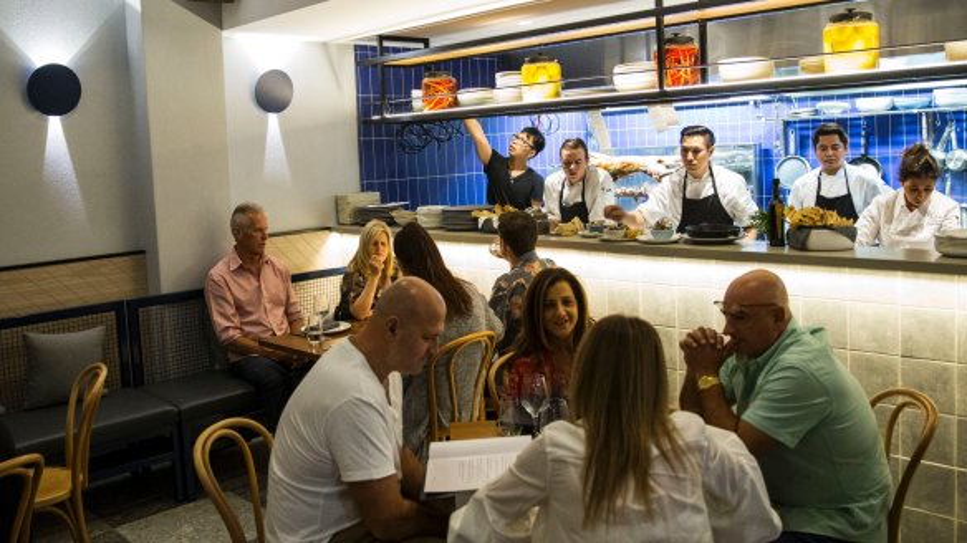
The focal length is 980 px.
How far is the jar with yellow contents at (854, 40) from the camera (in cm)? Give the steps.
Edge pixels: (850, 8), (850, 71)
Actual size ≈ 25.4 cm
Size in the image = 71 − 8 = 63 px
Depth = focal length × actual size / size in the image = 980 × 25.4 / 63 = 395.1 cm
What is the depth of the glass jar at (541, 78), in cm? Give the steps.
Edge pixels: (540, 55), (540, 100)
Actual size ≈ 23.2 cm
Size in the image = 100 − 55 = 45 px
Depth = focal length × actual size / size in the image = 980 × 23.2 / 45 = 505.2 cm
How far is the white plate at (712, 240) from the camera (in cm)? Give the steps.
Edge pixels: (681, 239), (743, 241)
Actual size ≈ 28.9 cm
Size in the image = √((743 − 681)² + (241 − 239)²) = 62 px
Depth = focal length × actual size / size in the image = 980 × 28.9 / 62 = 456.8 cm
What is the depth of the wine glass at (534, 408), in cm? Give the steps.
Edge pixels: (534, 374), (534, 436)
Actual size ≈ 17.5 cm
Size in the image = 436 − 374 = 62 px
Depth = focal length × actual size / size in the image = 980 × 17.5 / 62 = 276.6 cm
